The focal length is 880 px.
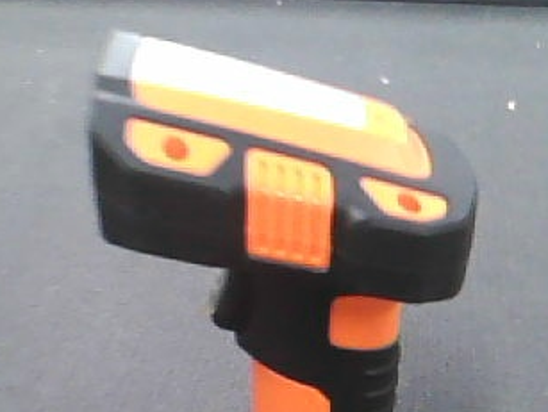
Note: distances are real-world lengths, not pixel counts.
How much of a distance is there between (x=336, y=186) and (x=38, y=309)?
26.2 centimetres

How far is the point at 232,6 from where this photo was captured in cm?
82.5

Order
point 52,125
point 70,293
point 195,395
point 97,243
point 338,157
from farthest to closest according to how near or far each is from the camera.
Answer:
1. point 52,125
2. point 97,243
3. point 70,293
4. point 195,395
5. point 338,157

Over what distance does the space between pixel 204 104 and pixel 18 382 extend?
0.733ft

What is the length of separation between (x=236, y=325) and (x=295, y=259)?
4.7 cm

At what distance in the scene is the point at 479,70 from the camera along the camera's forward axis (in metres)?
0.683

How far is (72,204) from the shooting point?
52.7cm

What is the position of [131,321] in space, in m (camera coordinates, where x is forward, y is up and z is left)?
(0.427, -0.057, 0.071)

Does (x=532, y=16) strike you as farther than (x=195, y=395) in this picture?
Yes

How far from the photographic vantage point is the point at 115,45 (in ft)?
0.750

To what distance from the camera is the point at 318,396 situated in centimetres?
26.3

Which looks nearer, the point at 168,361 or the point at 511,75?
the point at 168,361

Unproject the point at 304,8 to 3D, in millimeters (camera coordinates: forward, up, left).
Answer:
(815, 180, -26)

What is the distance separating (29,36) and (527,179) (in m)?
0.450

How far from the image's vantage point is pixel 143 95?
21.6 cm

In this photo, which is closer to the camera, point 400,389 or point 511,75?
point 400,389

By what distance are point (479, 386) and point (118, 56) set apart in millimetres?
240

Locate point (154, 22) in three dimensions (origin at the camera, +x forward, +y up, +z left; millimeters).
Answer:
(793, 164, 108)

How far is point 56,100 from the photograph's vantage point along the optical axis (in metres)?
0.656

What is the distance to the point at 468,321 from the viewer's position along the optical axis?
427 millimetres

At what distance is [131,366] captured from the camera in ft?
1.311

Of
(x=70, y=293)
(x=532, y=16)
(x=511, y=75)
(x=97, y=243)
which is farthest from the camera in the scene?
(x=532, y=16)

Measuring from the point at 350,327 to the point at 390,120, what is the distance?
59 millimetres
